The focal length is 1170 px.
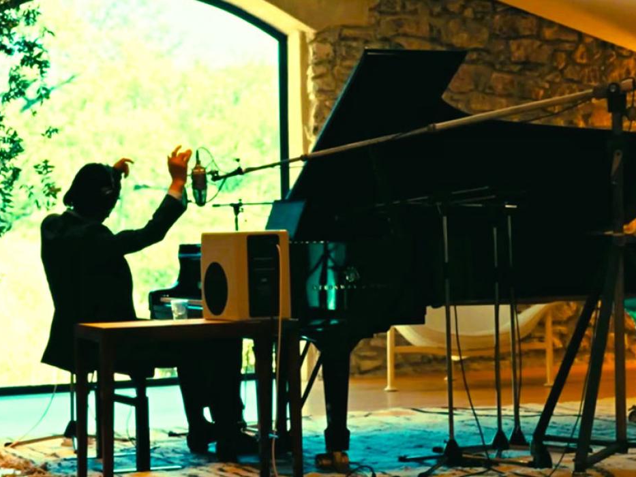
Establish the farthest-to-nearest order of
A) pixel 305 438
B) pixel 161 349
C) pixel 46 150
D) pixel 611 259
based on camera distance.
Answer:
pixel 46 150 > pixel 305 438 > pixel 161 349 > pixel 611 259

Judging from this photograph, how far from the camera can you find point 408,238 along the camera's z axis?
4.10 meters

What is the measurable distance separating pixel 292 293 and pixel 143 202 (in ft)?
12.2

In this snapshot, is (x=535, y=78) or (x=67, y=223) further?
(x=535, y=78)

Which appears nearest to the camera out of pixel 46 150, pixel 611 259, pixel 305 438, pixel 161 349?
pixel 611 259

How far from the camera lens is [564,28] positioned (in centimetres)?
873

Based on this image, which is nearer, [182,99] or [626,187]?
[626,187]

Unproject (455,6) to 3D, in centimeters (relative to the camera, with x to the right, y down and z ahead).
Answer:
(99, -166, 837)

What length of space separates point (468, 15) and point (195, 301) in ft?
14.6

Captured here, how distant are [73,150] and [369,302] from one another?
155 inches

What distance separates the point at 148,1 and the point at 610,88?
4.94m

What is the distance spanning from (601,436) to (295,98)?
3737 mm

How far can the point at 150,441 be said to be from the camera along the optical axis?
5089mm

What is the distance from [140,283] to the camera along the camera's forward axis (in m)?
7.79

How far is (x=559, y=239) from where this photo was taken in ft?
15.4

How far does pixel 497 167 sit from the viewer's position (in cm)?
478

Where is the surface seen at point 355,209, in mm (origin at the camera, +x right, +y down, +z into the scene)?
(143, -111, 4463)

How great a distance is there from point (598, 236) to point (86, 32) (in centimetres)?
411

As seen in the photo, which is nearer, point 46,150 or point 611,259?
point 611,259

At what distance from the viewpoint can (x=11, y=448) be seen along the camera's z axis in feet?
16.4

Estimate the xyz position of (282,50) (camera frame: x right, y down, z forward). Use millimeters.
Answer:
(-247, -1315, 8162)

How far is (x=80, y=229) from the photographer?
447 centimetres

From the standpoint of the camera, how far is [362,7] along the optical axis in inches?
316
